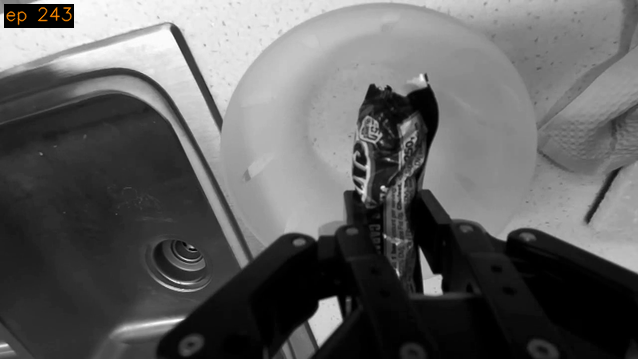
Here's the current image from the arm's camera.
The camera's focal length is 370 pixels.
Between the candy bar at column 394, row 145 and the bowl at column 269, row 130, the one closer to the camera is the candy bar.
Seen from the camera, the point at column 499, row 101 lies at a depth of 11 inches.
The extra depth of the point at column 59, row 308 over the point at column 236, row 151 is 7 inches.
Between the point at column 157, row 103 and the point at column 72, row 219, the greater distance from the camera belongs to the point at column 72, row 219.
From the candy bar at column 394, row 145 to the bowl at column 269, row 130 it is 6 inches.
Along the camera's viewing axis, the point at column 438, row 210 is 6 inches out.
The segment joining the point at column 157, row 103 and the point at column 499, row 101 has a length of 11 inches.
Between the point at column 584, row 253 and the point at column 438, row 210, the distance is 2 inches.
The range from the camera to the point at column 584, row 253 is 5 inches.
